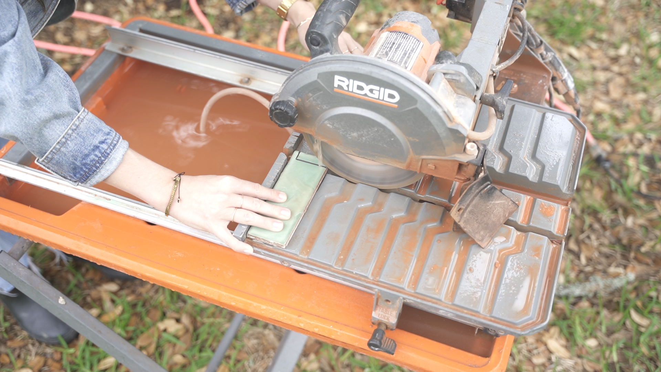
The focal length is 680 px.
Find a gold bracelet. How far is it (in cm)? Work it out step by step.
Position in the image: (174, 190)
Edges: (167, 215), (181, 172)
Size in the image = √((181 − 167)² + (215 − 172)²) = 45 px
Real size ≈ 6.3 cm
Distance from the camera = focal length × real size ÷ size in the image = 680 × 6.3 ÷ 45 = 95.2 cm
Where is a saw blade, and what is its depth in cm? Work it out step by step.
Position in the image: (362, 167)
Edges: (303, 136), (413, 183)
Size in the image = √((413 − 303)² + (183 − 136)²) = 120 px
Real size ≈ 16.8 cm
Distance from the camera = focal length × real size ÷ size in the image = 680 × 16.8 ÷ 120 = 95.2 cm
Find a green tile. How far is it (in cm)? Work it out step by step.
Position in the image: (297, 196)
Edges: (270, 244), (313, 155)
Size in the image = √((313 − 270)² + (244 − 155)²) = 99 px
Real size ≈ 13.8 cm
Distance from the camera = focal length × real size ÷ size in the image = 680 × 13.8 ÷ 99 = 94.8 cm
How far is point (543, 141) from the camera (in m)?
0.98
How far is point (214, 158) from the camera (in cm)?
114.2
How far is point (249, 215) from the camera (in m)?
0.91
